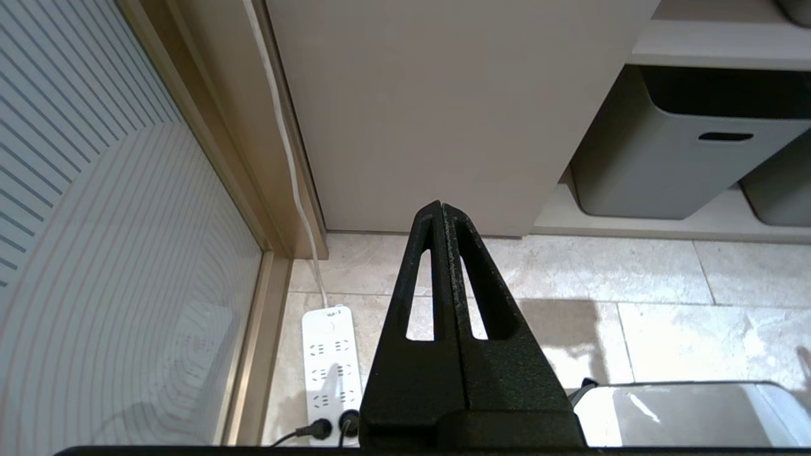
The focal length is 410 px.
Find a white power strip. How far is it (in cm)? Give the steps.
Position in the image: (330, 354)
Endpoints: (305, 379), (359, 374)
Size in the image = √((359 - 305)² + (379 - 374)²) = 54 px
Physical size ≈ 9.1 cm
Distance from the camera = focal length × physical size / size in the image = 410 × 9.1 / 54 = 69.1 cm
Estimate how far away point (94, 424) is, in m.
0.318
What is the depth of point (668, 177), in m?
0.707
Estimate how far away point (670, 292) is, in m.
0.809
